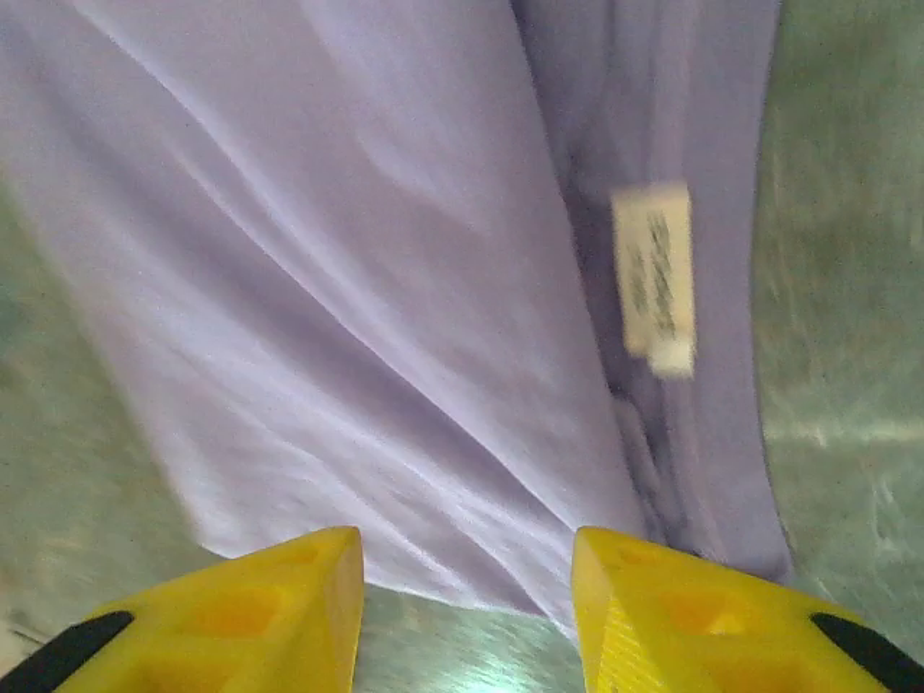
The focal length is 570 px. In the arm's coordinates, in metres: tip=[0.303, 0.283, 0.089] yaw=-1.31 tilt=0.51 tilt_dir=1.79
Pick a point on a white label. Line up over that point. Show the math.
White label: pixel (653, 282)
Going straight down, the gripper lands at: (567, 420)
Offset right in the picture ≈ 0.010 m
Offset up in the picture ≈ 0.027 m
Picture right, in the arm's axes = (cos(yaw), sin(yaw)) = (cos(-1.31), sin(-1.31)) = (0.258, -0.966)
Picture up, in the arm's axes = (-sin(yaw), cos(yaw)) = (0.966, 0.258)
Move = offset right × picture right + offset up × picture up = 0.010 × (0.258, -0.966) + 0.027 × (0.966, 0.258) = (0.029, -0.003) m
Target = tip + move = (0.303, 0.283) + (0.029, -0.003) = (0.332, 0.280) m
Distance to move = √(0.029² + (-0.003)²) = 0.029 m
Lined up before the move (within 0.02 m)? 0.029 ≥ 0.02, so no
